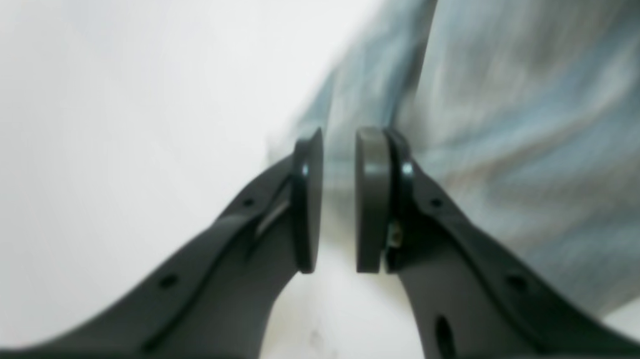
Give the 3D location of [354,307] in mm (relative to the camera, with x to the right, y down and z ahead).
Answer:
(23, 83, 220)

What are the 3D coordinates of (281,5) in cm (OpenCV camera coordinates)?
(-2.3, -10.9, 21.2)

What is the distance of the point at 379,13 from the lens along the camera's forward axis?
18.9cm

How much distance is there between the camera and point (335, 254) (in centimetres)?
22.0

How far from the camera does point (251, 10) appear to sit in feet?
0.723

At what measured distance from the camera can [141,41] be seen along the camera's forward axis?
0.845 ft

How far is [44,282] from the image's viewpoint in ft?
1.055

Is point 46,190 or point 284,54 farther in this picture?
point 46,190

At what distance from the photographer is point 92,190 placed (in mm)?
289

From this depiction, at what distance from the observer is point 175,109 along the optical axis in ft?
0.826

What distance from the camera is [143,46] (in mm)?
257

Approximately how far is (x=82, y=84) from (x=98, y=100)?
0.022 metres

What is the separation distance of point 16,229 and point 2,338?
11.8 centimetres

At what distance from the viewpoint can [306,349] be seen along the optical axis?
0.776ft

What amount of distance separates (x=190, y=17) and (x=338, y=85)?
121 millimetres

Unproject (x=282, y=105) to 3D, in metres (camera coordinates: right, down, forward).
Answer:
(-0.024, -0.048, 0.221)

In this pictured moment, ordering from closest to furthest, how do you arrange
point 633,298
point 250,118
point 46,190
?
point 633,298 → point 250,118 → point 46,190

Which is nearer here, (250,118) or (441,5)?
(441,5)

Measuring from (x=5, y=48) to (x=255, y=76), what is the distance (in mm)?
253

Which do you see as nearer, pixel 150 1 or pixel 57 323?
pixel 150 1

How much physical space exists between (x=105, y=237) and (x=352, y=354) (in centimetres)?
21.6

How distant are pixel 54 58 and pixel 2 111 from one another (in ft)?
0.268

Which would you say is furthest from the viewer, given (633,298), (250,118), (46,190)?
(46,190)
